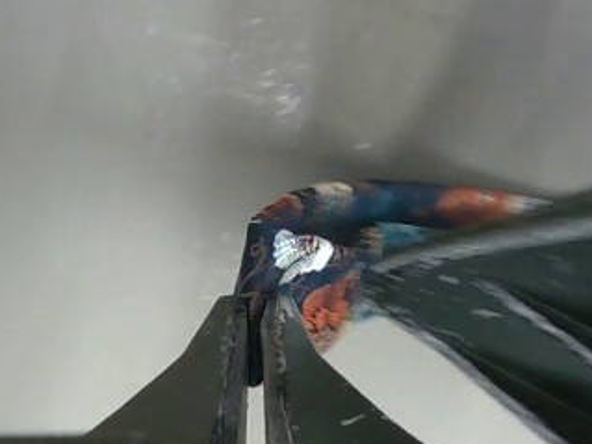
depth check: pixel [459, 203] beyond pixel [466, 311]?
Yes.
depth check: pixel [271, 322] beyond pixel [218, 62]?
No.
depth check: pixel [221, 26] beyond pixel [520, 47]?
No.
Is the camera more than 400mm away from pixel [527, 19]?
No.
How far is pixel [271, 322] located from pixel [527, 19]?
148mm.
